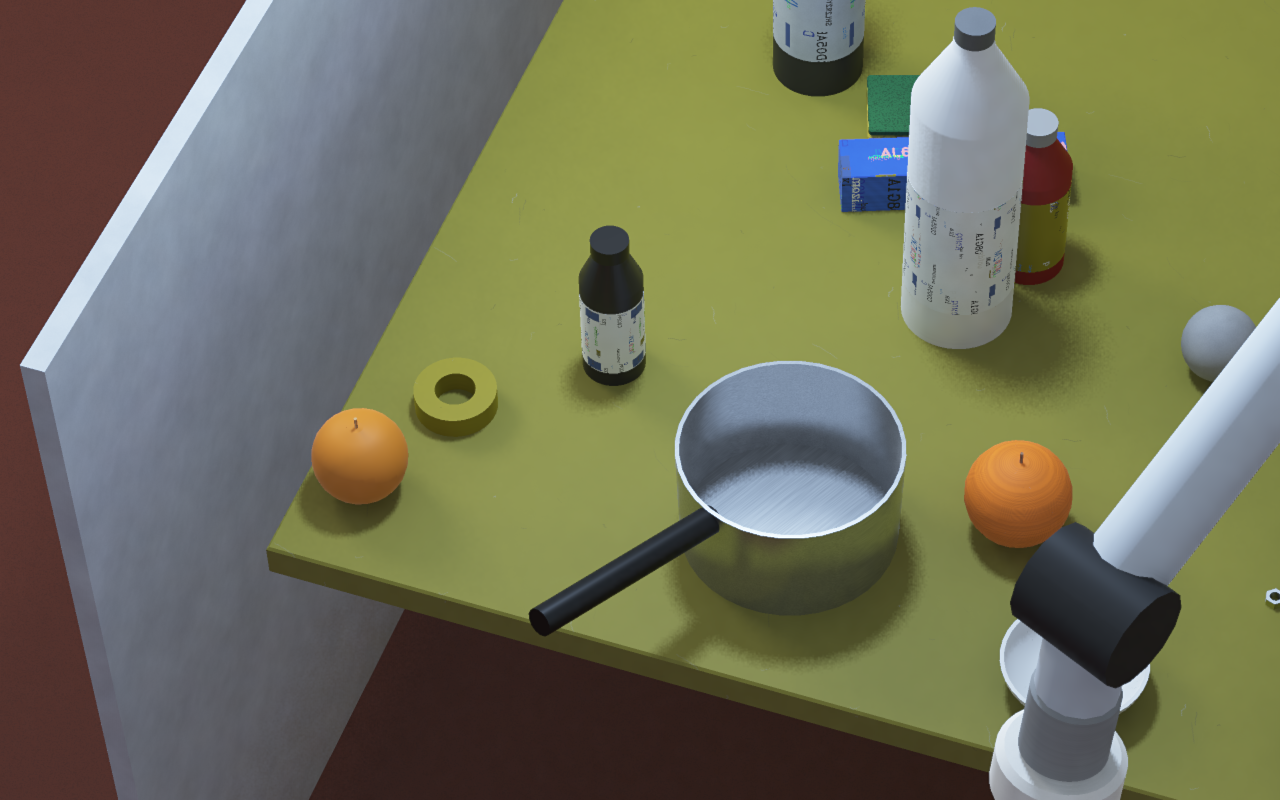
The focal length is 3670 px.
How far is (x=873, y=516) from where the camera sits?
8.706ft

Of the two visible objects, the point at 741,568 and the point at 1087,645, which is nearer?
the point at 1087,645

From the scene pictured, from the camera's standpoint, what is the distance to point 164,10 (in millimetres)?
4276

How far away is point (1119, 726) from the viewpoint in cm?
263.8

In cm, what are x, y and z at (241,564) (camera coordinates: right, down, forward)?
(-34.7, 14.3, 319.1)

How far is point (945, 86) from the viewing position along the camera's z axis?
2.693 meters

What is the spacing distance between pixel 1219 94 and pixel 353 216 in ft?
2.514

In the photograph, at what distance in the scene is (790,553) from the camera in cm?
265.0

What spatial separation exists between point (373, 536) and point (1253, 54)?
2.880 ft

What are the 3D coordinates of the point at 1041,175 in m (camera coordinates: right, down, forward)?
(0.310, -0.173, 2.833)

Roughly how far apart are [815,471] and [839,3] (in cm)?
42.5

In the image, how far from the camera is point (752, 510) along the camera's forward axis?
9.087 ft

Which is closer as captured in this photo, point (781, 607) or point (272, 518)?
point (781, 607)

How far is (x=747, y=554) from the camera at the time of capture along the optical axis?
8.733 ft

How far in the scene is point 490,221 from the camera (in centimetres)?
297.6

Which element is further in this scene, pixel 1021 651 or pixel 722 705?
pixel 722 705

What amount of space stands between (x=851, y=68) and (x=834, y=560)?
0.552 metres
